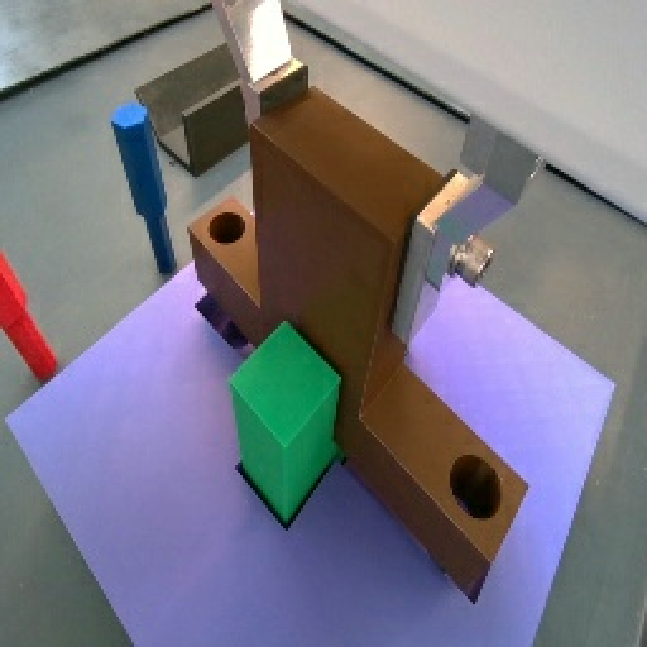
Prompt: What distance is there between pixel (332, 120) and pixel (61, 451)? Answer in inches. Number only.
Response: 6.6

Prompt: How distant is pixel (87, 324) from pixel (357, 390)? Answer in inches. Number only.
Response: 9.2

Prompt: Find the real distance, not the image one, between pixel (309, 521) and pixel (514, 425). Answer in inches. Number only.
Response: 4.5

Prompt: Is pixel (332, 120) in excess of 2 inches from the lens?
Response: yes

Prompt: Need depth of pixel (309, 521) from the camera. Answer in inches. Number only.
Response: 7.0

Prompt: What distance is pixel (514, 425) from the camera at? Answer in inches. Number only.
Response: 8.1

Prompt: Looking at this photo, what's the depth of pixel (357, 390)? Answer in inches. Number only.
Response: 6.0

